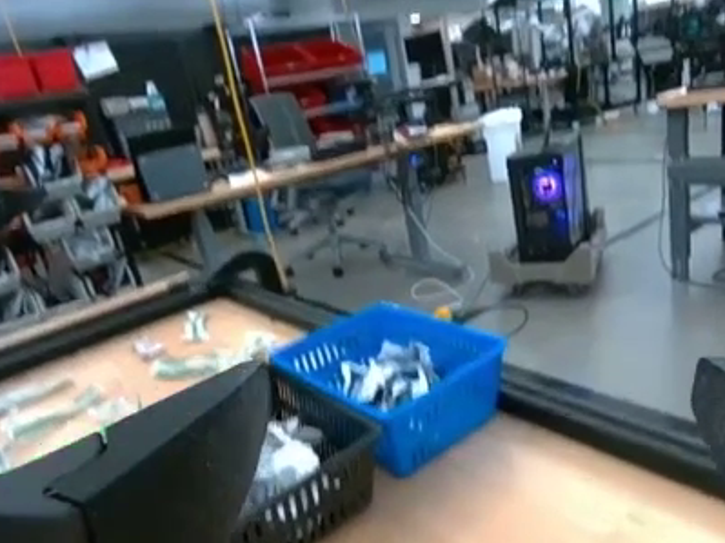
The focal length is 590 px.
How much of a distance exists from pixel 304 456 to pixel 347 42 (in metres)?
4.158

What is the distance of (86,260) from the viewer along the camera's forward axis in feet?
7.111

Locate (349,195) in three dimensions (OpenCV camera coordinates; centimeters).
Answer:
(-7.4, -53.4, 417.6)

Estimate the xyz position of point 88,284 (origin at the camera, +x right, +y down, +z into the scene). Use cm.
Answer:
(-97.0, 4.7, 220.9)

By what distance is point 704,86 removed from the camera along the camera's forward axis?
2.005 meters

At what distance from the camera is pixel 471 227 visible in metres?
3.543

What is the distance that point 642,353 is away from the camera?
192.9 centimetres

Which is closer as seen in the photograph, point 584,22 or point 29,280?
point 29,280

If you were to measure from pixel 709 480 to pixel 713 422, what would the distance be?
0.255 m

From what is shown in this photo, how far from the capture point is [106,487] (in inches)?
2.54

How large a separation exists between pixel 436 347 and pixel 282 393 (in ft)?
0.405

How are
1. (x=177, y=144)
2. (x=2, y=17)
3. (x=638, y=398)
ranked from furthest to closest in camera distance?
(x=2, y=17) → (x=177, y=144) → (x=638, y=398)

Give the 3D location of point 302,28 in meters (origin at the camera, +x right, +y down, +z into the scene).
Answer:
(-0.400, -1.685, 4.156)

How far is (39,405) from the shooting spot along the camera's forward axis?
0.601 meters

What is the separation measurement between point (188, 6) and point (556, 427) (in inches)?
172.66

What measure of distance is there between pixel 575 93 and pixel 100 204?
3327 millimetres

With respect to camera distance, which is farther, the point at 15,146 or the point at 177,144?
the point at 177,144

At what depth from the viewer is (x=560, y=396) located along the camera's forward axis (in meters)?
0.395

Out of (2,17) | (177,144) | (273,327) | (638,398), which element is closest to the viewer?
(273,327)

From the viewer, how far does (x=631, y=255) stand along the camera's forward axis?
2770 mm

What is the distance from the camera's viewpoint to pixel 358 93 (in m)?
3.827

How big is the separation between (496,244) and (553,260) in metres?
0.681

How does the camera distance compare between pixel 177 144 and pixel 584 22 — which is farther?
pixel 584 22
